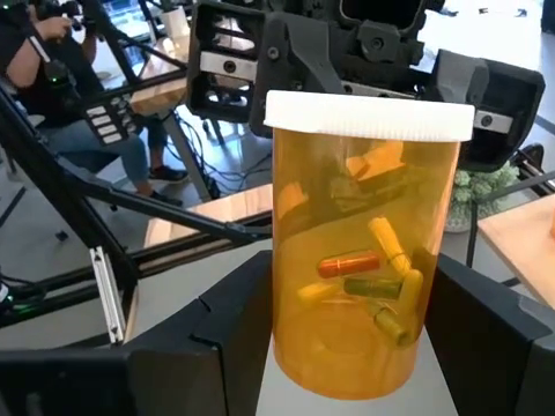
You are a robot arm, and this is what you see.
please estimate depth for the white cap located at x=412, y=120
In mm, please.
71
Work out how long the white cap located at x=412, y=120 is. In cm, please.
4.2
